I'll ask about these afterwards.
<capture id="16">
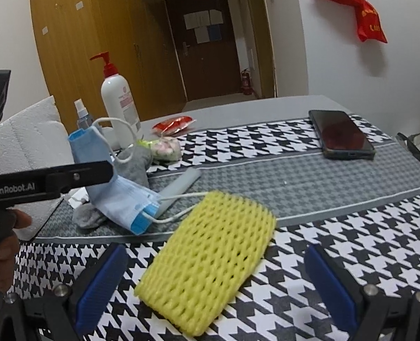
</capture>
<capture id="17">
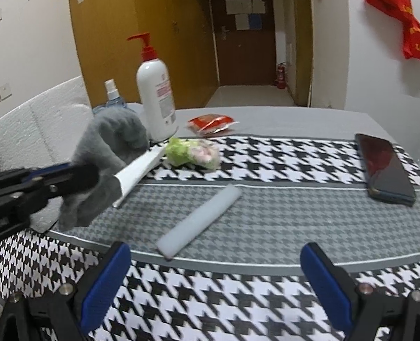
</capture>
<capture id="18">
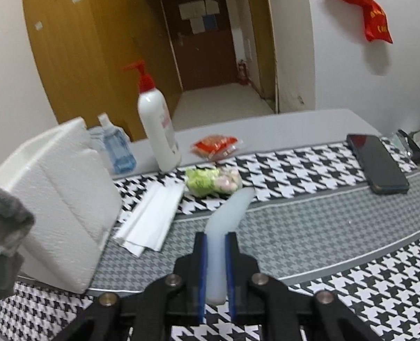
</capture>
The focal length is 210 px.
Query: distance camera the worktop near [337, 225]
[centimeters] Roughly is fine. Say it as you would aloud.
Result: twenty-two centimetres
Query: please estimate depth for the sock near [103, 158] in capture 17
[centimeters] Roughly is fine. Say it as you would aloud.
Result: fourteen centimetres
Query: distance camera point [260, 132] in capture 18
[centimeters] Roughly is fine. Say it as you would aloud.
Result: forty-four centimetres
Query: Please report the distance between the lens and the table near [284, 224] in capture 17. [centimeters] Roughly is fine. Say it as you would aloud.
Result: twenty centimetres
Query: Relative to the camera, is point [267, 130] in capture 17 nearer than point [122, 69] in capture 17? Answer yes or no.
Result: yes
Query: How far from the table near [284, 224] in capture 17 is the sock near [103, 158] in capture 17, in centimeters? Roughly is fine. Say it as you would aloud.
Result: seventeen centimetres
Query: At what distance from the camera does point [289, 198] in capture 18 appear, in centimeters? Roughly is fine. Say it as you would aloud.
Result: twenty-eight centimetres
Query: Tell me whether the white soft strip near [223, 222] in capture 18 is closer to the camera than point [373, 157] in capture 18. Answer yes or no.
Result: yes
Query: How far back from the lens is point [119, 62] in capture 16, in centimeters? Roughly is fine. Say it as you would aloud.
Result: one hundred thirty-nine centimetres
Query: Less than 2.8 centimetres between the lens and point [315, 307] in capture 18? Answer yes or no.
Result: no
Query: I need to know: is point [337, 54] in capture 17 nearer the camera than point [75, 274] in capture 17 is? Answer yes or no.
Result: no
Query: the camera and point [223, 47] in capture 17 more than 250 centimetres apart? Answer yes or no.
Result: yes
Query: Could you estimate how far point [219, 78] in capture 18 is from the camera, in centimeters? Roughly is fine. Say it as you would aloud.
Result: three hundred fifty-nine centimetres
